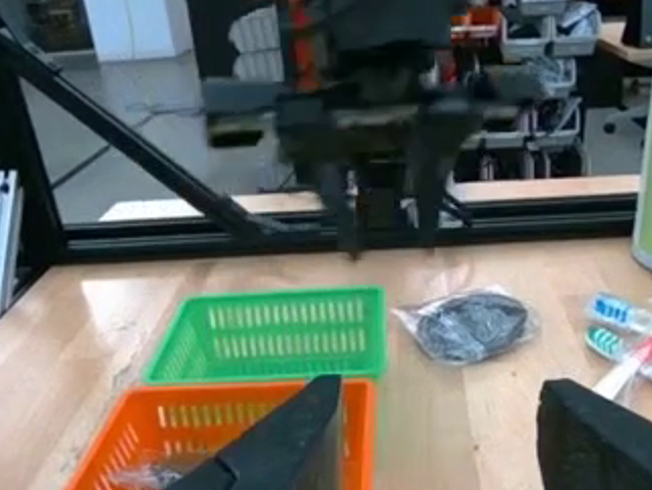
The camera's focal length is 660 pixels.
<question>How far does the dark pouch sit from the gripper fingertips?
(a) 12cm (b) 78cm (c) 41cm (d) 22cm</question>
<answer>(c) 41cm</answer>
